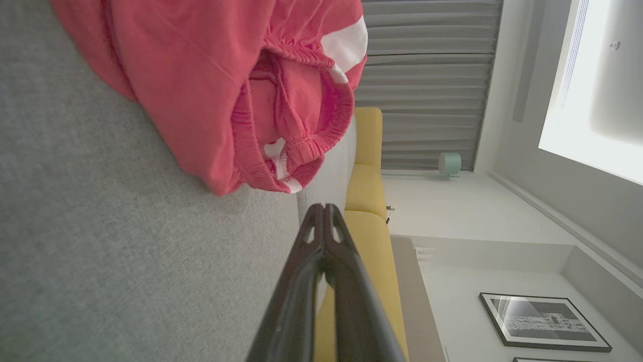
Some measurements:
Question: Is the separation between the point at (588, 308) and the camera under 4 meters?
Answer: Yes

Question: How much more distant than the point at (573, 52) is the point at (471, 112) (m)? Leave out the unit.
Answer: 1.18

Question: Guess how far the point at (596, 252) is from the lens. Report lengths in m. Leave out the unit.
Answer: 1.75

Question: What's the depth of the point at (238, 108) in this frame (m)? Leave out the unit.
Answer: 0.13

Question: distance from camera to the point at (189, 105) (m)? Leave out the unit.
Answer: 0.10

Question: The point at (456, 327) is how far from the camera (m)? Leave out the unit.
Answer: 1.56

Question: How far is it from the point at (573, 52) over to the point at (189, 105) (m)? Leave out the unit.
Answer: 3.43

